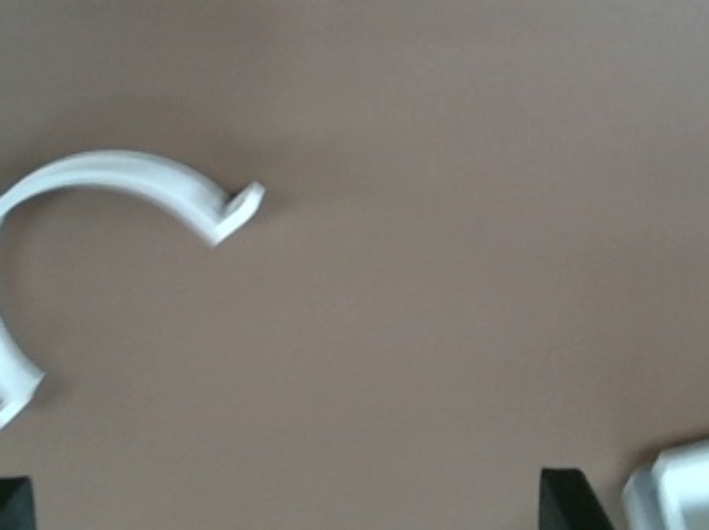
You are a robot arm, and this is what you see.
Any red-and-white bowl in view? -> no
